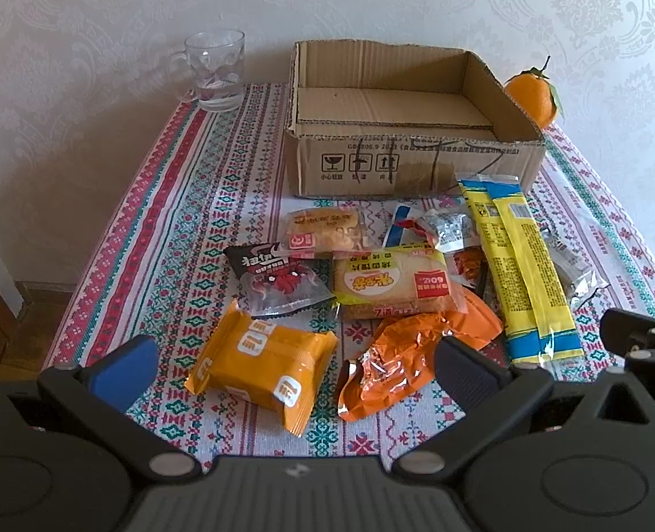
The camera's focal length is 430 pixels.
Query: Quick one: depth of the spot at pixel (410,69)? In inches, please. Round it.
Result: 21
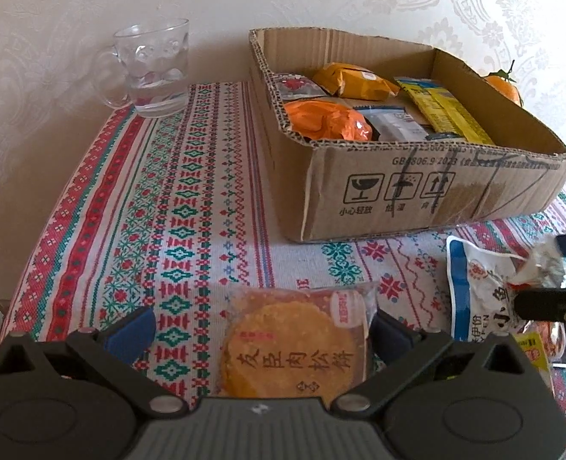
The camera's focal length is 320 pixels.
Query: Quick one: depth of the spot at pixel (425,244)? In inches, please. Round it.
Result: 8
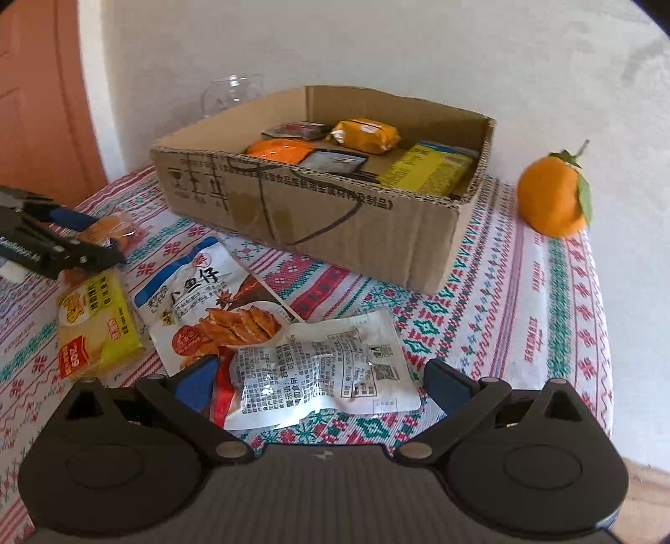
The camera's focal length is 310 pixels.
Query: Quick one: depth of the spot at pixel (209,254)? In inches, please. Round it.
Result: 8
